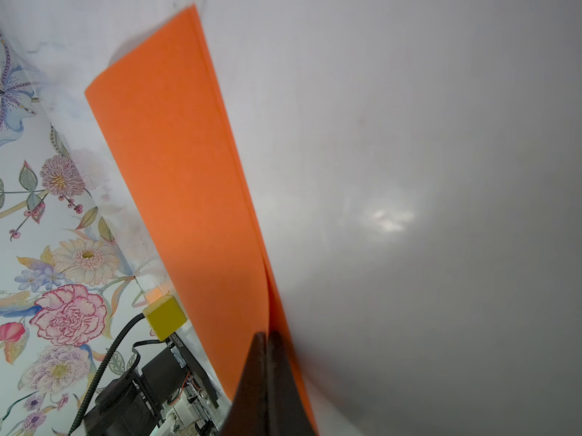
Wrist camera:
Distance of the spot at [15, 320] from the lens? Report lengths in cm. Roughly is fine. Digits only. 47
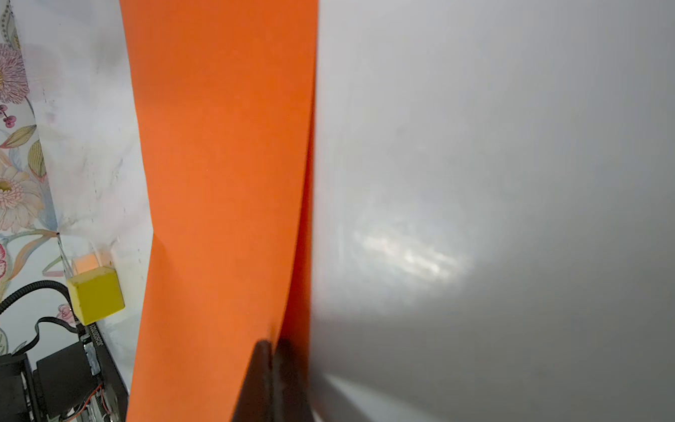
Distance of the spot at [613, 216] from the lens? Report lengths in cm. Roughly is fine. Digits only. 5
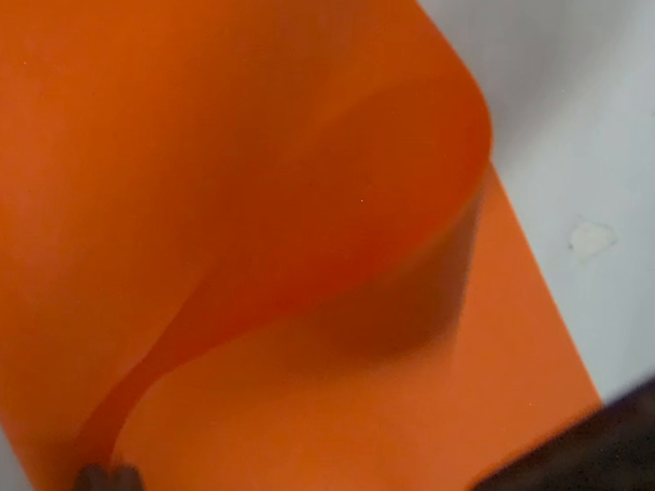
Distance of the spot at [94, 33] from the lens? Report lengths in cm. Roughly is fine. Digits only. 9
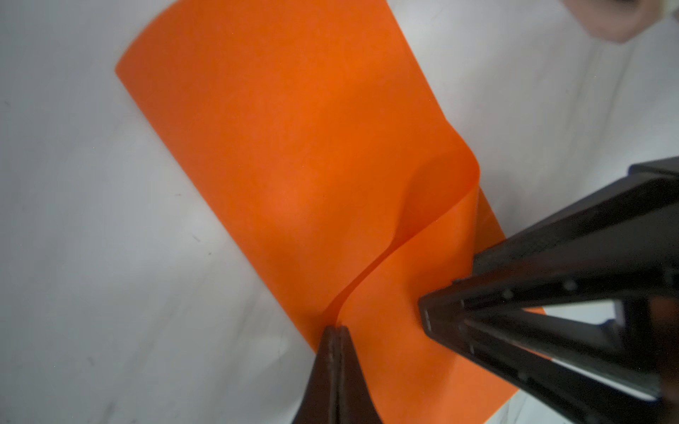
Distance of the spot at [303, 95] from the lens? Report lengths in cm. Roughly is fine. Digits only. 9
